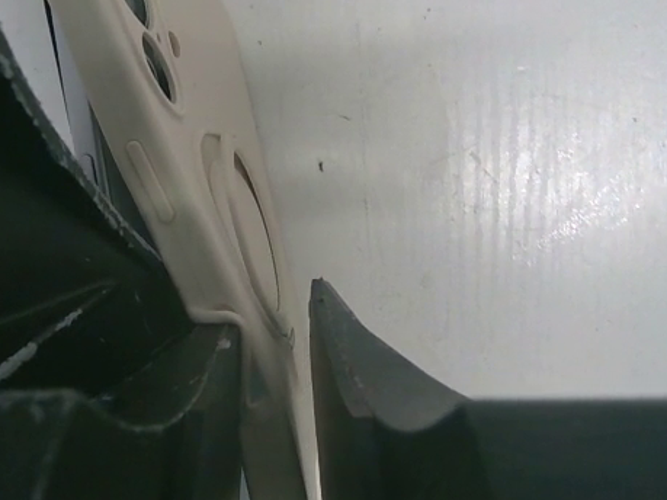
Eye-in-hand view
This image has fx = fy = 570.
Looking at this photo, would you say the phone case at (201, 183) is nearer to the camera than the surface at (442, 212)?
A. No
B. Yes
B. Yes

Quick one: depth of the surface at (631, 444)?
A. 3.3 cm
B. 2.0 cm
A. 3.3 cm

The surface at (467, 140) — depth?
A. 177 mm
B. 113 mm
A. 177 mm

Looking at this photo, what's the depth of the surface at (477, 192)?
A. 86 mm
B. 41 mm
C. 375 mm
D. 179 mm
D. 179 mm

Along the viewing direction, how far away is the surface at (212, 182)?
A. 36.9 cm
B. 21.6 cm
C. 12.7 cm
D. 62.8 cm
C. 12.7 cm

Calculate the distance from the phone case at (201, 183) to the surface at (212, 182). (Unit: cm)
0.9 cm

